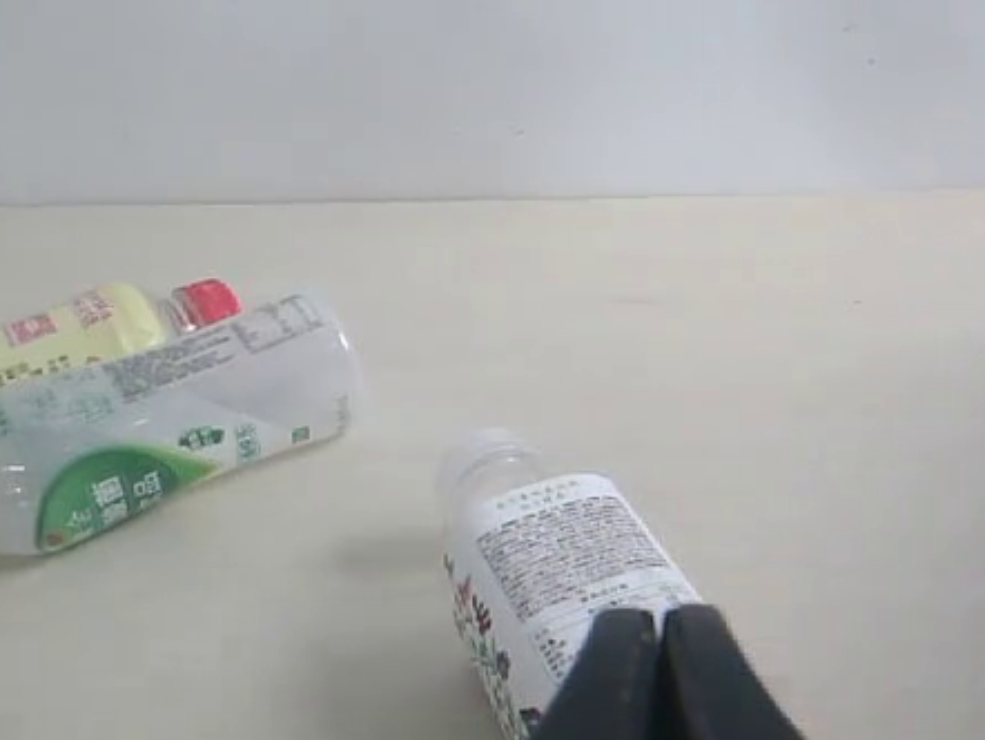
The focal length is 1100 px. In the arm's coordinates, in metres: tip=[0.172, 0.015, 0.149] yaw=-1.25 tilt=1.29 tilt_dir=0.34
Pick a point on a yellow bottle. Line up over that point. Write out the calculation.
Yellow bottle: pixel (59, 333)
Spot straight below the gripper: below the picture
Error right in the picture ≈ -0.246 m
Error up in the picture ≈ 0.300 m
Picture right, in the arm's axes = (cos(yaw), sin(yaw)) = (cos(-1.25), sin(-1.25)) = (0.315, -0.949)
Picture up, in the arm's axes = (-sin(yaw), cos(yaw)) = (0.949, 0.315)
Move = error right × picture right + error up × picture up = -0.246 × (0.315, -0.949) + 0.300 × (0.949, 0.315) = (0.207, 0.328) m
Goal = tip + move = (0.172, 0.015) + (0.207, 0.328) = (0.379, 0.343) m
Length of the move = √(0.207² + 0.328²) = 0.388 m
Lined up before the move (within 0.02 m)? 0.388 ≥ 0.02, so no
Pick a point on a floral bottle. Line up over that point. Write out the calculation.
Floral bottle: pixel (527, 562)
Spot straight below the gripper: below the picture
Error right in the picture ≈ -0.039 m
Error up in the picture ≈ 0.146 m
Picture right, in the arm's axes = (cos(yaw), sin(yaw)) = (cos(-1.25), sin(-1.25)) = (0.315, -0.949)
Picture up, in the arm's axes = (-sin(yaw), cos(yaw)) = (0.949, 0.315)
Move = error right × picture right + error up × picture up = -0.039 × (0.315, -0.949) + 0.146 × (0.949, 0.315) = (0.126, 0.083) m
Goal = tip + move = (0.172, 0.015) + (0.126, 0.083) = (0.298, 0.098) m
Length of the move = √(0.126² + 0.083²) = 0.151 m
Lined up before the move (within 0.02 m)? 0.151 ≥ 0.02, so no
